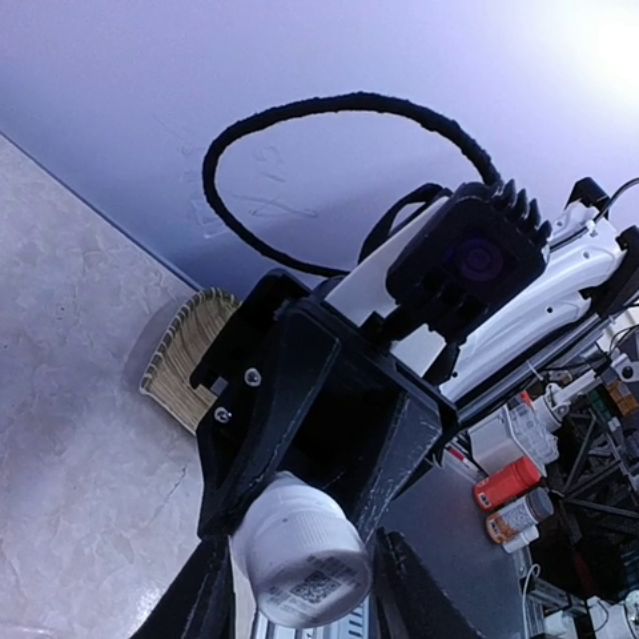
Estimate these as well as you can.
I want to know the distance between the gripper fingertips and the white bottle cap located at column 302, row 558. 1.0cm
